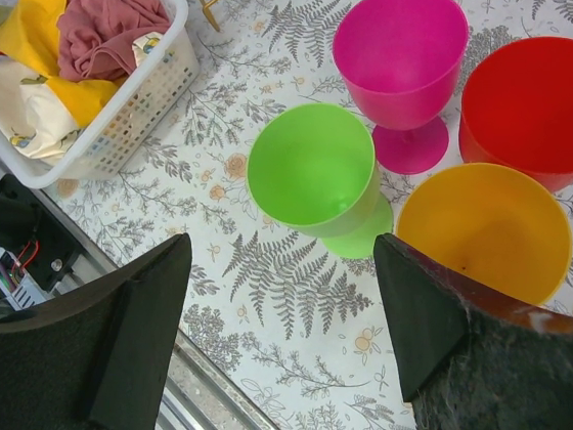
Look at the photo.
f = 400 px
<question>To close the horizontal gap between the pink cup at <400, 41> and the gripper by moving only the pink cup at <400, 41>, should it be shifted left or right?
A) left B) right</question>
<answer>A</answer>
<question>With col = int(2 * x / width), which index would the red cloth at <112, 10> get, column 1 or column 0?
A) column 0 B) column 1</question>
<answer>A</answer>
